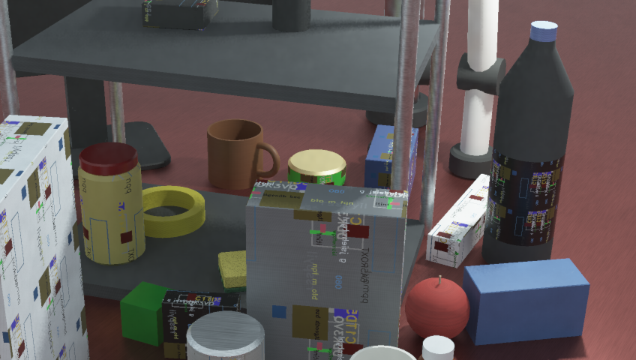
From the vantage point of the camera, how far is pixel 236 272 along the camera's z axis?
47.09 inches

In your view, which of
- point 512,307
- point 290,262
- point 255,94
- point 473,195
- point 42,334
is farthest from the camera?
point 473,195

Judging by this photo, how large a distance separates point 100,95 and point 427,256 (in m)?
0.574

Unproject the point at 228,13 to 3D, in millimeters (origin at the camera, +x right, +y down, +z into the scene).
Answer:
(-110, -206, 1261)

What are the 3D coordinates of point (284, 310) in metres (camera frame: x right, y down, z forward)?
(-0.033, 0.130, 1.015)

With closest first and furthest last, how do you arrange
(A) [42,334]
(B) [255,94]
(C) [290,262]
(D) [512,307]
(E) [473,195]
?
(A) [42,334] < (C) [290,262] < (B) [255,94] < (D) [512,307] < (E) [473,195]

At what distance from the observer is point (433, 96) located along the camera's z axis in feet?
4.213

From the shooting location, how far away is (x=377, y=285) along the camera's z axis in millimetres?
989

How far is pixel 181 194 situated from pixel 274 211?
438mm

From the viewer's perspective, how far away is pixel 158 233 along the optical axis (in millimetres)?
1312

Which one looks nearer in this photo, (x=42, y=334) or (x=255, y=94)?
(x=42, y=334)

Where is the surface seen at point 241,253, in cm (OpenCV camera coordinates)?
(-9.2, 8.9, 123.5)

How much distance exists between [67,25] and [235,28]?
0.651 ft

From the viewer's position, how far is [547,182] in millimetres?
1236

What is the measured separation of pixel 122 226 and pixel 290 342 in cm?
30.2

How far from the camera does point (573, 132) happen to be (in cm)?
169.8

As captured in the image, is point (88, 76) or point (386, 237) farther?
point (88, 76)

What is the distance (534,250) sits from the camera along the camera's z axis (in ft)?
4.183

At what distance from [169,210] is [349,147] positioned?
360 millimetres

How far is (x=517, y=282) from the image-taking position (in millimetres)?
1136

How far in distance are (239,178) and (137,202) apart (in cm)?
26.7

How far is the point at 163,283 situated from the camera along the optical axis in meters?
1.215

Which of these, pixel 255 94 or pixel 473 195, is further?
pixel 473 195
